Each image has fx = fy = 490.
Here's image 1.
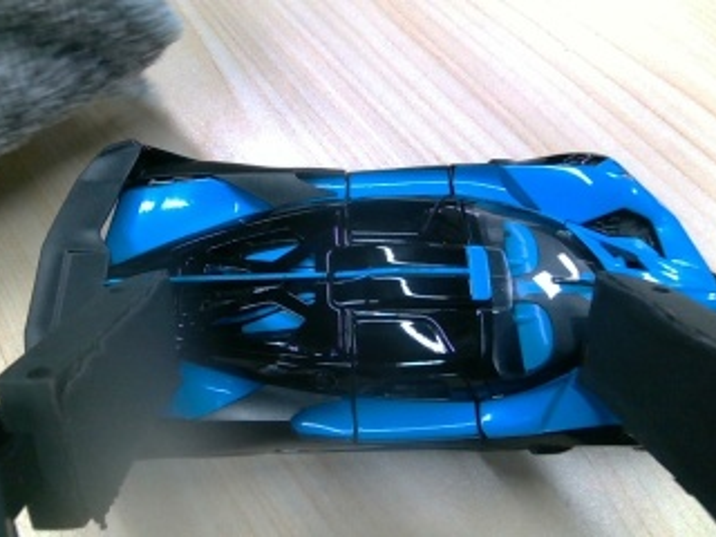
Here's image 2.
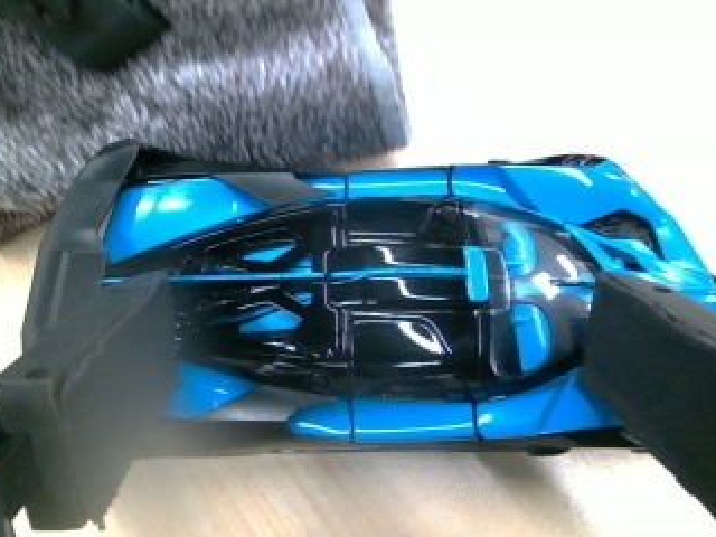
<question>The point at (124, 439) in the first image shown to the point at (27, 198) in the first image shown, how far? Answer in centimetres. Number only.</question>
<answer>11.1</answer>
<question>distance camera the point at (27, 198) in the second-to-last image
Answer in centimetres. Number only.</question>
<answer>14.1</answer>
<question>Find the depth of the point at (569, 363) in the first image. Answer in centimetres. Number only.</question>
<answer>10.1</answer>
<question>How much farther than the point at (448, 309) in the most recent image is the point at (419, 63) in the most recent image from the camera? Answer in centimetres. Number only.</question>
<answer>6.7</answer>
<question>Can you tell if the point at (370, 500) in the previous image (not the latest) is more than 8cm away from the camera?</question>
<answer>Yes</answer>
